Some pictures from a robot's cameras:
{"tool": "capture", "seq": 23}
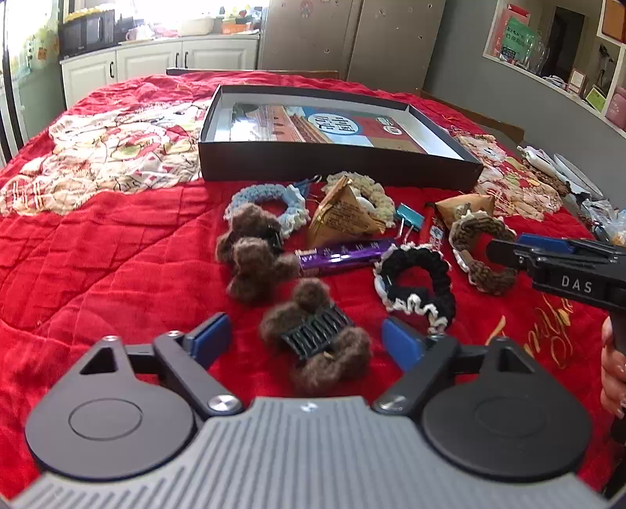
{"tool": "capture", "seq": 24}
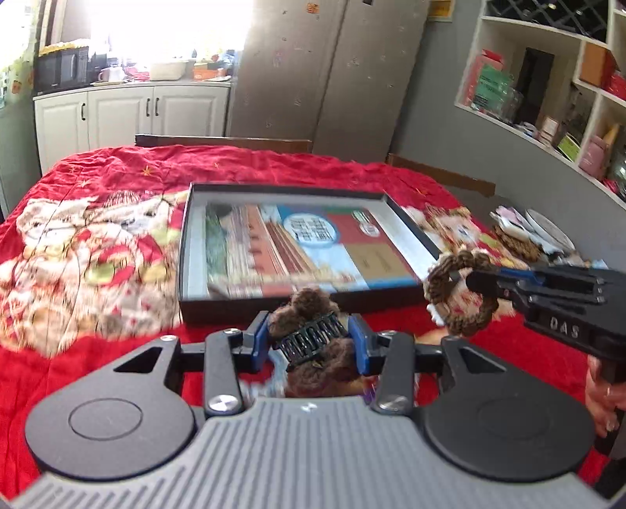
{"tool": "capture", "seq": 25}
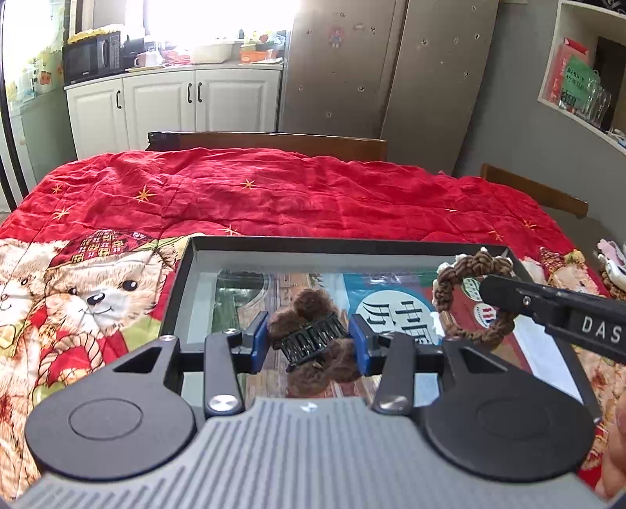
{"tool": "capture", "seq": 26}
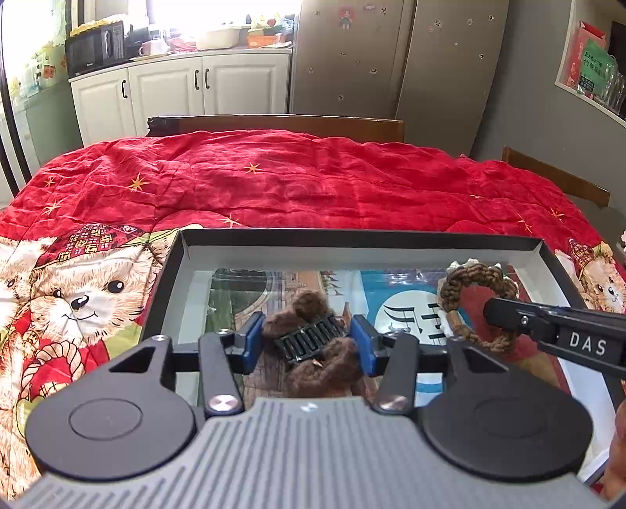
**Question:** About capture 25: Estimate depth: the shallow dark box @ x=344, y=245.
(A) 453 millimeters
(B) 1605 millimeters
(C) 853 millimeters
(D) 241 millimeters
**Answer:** (D) 241 millimeters

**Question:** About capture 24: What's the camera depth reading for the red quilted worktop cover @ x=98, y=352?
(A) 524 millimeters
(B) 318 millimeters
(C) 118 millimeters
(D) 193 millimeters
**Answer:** (D) 193 millimeters

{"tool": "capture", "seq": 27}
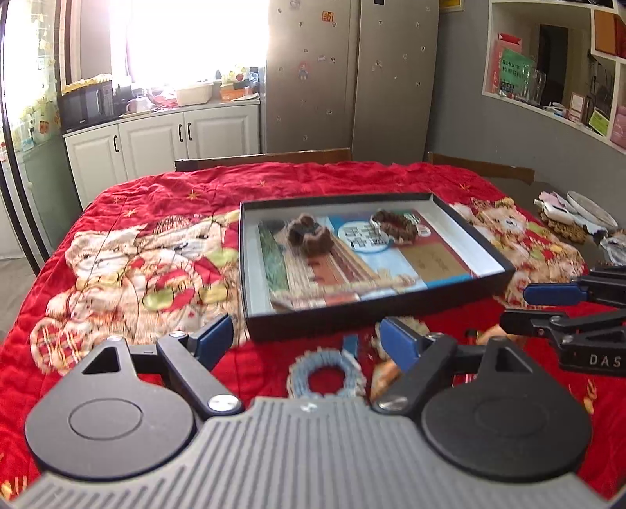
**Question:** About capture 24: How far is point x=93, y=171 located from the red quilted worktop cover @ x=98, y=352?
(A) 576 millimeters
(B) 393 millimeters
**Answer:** (B) 393 millimeters

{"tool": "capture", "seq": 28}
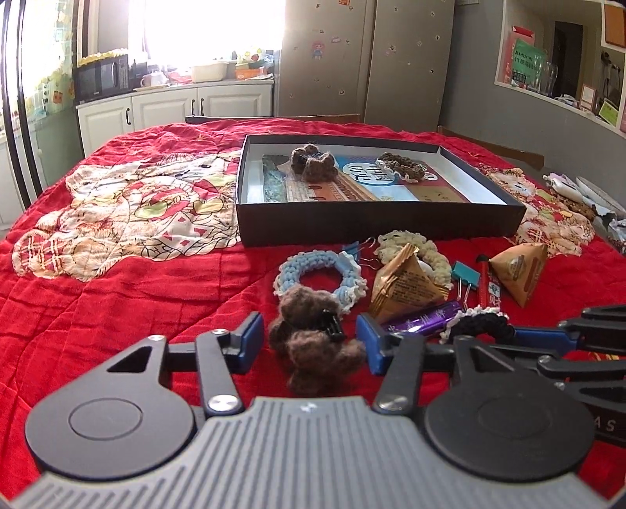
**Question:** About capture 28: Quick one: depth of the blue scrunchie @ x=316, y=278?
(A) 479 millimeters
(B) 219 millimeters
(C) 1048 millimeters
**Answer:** (B) 219 millimeters

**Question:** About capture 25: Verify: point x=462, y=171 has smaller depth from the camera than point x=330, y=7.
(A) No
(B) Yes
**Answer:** (A) No

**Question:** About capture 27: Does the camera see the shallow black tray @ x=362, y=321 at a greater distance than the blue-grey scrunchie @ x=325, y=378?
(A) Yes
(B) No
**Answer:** (A) Yes

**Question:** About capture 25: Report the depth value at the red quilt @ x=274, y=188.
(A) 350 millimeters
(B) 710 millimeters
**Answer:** (A) 350 millimeters

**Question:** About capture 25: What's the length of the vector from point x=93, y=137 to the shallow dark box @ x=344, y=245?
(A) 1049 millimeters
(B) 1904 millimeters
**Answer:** (B) 1904 millimeters

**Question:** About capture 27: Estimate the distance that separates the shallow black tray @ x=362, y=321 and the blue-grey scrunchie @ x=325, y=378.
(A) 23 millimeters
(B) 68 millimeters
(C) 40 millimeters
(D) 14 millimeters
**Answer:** (B) 68 millimeters

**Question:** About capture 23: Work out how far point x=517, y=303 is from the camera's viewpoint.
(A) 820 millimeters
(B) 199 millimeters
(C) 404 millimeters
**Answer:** (B) 199 millimeters

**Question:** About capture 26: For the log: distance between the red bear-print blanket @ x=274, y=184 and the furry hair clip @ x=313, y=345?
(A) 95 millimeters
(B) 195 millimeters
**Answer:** (B) 195 millimeters

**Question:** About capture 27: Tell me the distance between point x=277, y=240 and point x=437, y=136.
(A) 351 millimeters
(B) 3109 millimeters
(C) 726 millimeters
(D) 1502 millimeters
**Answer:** (D) 1502 millimeters

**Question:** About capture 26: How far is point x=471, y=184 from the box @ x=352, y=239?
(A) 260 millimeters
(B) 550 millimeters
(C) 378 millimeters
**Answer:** (A) 260 millimeters

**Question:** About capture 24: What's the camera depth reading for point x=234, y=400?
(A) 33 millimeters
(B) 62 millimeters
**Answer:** (B) 62 millimeters

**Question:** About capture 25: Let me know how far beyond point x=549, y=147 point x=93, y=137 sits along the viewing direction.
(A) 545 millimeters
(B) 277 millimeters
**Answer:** (A) 545 millimeters

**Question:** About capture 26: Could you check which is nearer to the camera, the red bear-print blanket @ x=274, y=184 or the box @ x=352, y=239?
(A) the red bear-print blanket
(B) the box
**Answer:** (B) the box

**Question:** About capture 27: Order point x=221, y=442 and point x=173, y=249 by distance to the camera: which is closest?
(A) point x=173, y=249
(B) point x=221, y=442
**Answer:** (B) point x=221, y=442

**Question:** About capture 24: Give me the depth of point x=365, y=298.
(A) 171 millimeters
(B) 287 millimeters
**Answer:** (B) 287 millimeters

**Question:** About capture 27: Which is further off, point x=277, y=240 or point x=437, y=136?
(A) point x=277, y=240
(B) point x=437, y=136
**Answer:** (B) point x=437, y=136

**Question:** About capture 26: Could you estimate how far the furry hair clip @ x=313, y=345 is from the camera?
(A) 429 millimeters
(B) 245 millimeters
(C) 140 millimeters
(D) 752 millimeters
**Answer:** (C) 140 millimeters

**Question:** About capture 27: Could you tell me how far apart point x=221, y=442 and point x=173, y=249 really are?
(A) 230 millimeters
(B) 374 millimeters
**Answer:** (B) 374 millimeters

